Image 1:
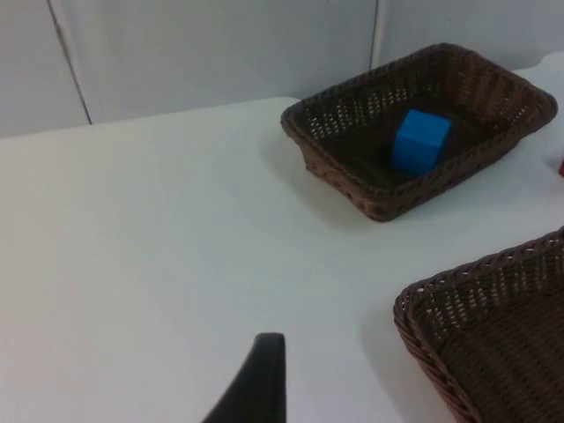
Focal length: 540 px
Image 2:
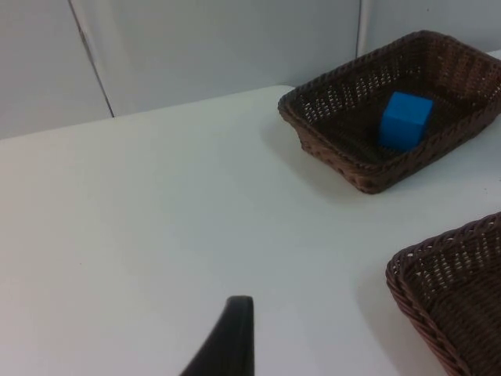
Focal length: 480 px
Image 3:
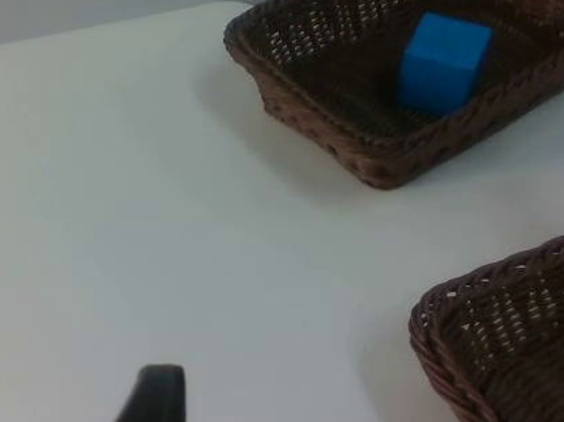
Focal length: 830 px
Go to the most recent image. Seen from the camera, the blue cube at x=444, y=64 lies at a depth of 584 mm.
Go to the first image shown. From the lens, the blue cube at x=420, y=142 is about 591 mm away.
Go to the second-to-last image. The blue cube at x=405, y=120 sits 583 mm from the camera.
